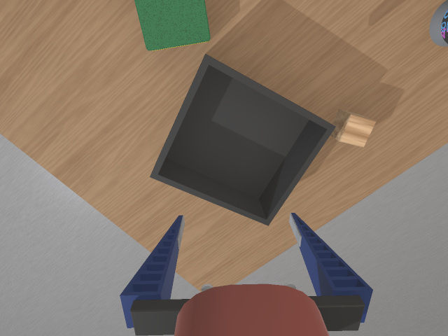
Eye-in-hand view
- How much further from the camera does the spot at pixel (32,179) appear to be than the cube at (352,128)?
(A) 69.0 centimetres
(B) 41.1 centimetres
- A
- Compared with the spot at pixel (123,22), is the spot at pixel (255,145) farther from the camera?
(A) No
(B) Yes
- B
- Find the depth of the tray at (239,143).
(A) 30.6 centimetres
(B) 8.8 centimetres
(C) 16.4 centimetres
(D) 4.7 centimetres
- A
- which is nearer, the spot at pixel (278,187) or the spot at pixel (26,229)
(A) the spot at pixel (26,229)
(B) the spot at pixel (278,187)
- B
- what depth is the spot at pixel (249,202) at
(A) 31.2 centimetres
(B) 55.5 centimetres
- A
